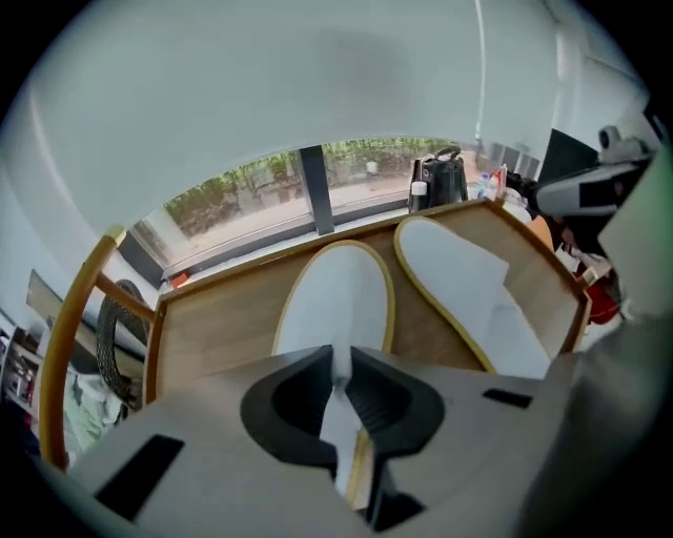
Depth estimate for the spot at x=265, y=139, please. Use m. Answer: roughly 0.352 m
What's the range from the camera to the spot at x=285, y=281, in m? Answer: roughly 0.184 m
At what distance from the camera does the spot at x=390, y=230 appear, in m? Answer: roughly 0.216 m
